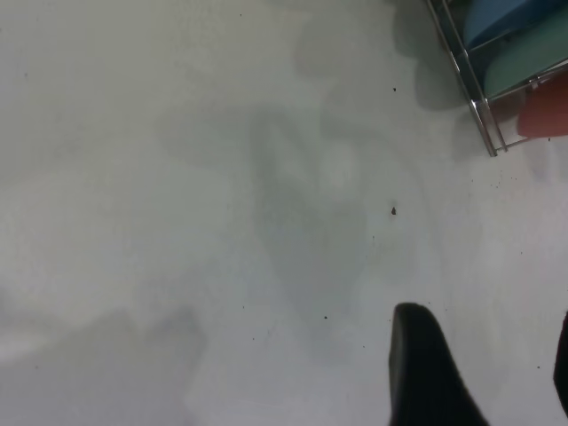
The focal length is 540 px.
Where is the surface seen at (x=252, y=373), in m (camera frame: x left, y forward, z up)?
(0.017, 0.253, -0.071)

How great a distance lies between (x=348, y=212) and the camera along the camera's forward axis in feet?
1.003

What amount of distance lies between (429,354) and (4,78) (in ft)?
0.628

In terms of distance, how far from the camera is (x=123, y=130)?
236 millimetres

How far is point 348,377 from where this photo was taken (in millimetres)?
286

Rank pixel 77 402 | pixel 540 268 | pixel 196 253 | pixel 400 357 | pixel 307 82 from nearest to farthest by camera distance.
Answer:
pixel 400 357
pixel 77 402
pixel 196 253
pixel 307 82
pixel 540 268

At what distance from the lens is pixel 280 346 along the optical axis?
26.5 cm

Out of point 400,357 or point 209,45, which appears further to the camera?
point 209,45

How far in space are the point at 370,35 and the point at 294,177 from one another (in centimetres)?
11.8

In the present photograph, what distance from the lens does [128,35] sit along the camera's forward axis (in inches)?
9.65

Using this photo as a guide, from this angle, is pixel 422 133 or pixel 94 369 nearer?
pixel 94 369

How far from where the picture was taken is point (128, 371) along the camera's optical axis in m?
0.220

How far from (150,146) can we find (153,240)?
0.137 ft

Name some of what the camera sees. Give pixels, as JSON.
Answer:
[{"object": "plate", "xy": [546, 106]}]

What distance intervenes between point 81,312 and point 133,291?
0.022 m

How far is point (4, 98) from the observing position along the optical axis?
0.690 ft

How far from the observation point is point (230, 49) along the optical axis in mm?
276

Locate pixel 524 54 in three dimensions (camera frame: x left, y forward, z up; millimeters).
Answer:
(-132, 310, 93)
